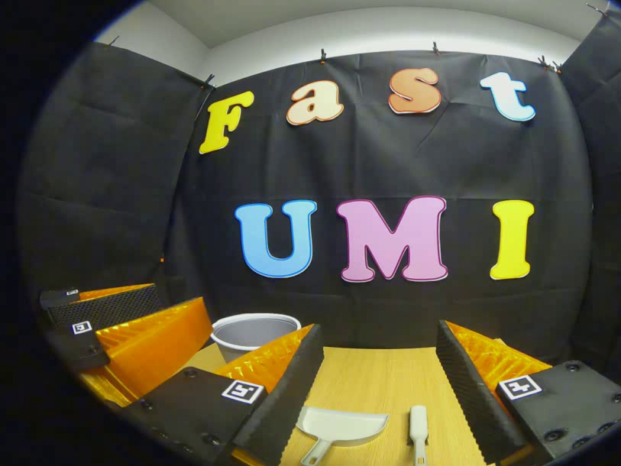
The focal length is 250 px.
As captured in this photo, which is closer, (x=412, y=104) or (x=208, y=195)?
(x=412, y=104)

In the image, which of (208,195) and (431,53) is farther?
(208,195)

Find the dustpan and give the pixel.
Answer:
[341, 425]

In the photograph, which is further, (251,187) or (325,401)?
(251,187)

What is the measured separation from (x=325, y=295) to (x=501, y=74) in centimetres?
66.1

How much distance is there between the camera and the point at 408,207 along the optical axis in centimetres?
38.8

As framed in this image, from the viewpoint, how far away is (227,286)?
0.57 m

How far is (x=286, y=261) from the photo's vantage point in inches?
19.53

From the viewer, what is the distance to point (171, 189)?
66.2 cm

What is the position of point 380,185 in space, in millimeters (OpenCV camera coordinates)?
(120, -96, 407)

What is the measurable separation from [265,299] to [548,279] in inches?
23.13

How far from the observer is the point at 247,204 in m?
0.53

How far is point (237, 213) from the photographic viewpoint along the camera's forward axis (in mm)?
545

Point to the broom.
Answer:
[418, 425]

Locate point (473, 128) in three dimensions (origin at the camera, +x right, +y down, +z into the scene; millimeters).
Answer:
(285, -221, 334)

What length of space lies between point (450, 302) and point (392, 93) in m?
0.47

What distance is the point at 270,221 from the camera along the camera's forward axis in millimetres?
508

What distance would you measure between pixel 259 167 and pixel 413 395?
0.56 metres

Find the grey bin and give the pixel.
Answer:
(256, 330)

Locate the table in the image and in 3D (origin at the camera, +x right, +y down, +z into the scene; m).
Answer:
[380,380], at (0.095, 0.274, 0.318)

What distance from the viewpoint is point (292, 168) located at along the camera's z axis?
0.48 metres
